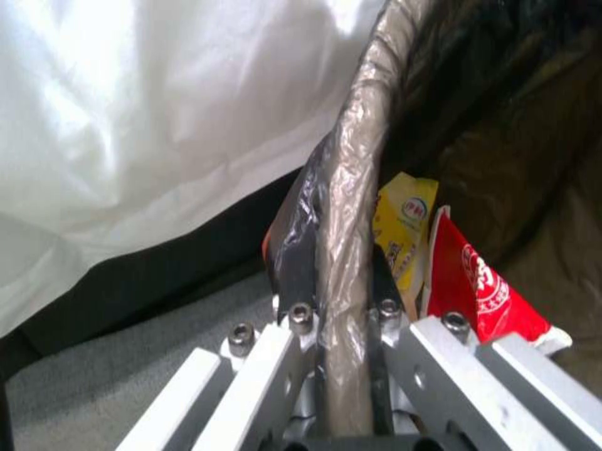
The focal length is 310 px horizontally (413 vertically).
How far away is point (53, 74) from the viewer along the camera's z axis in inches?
4.67

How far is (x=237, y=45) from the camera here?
14.5cm

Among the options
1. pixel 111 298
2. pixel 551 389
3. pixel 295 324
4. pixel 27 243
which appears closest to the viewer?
pixel 551 389

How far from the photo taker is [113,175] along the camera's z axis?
0.16 m

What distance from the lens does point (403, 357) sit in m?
0.10

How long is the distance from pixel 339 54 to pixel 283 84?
1.39 inches

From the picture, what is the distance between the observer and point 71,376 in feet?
0.97

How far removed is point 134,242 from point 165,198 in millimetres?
38

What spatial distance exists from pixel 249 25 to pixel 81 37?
68 millimetres

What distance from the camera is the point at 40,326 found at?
264mm

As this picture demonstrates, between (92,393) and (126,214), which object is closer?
(126,214)

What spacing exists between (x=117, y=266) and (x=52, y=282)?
61 millimetres

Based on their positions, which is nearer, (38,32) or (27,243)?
(38,32)

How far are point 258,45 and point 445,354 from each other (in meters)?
0.13

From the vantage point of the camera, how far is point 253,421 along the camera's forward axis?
74 millimetres

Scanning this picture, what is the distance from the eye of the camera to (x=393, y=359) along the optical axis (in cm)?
10.0

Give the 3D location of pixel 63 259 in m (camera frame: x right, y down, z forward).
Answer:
(-0.150, 0.015, 0.191)

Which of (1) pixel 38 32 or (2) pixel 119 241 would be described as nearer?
(1) pixel 38 32

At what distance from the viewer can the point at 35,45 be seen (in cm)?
11.2

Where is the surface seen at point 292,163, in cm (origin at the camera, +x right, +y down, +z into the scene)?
(-0.6, -3.8, 23.8)

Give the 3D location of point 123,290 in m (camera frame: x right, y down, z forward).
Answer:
(-0.162, 0.043, 0.278)

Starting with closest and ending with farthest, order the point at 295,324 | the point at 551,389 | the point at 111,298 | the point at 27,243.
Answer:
the point at 551,389
the point at 295,324
the point at 27,243
the point at 111,298

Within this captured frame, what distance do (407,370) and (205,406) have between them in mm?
60
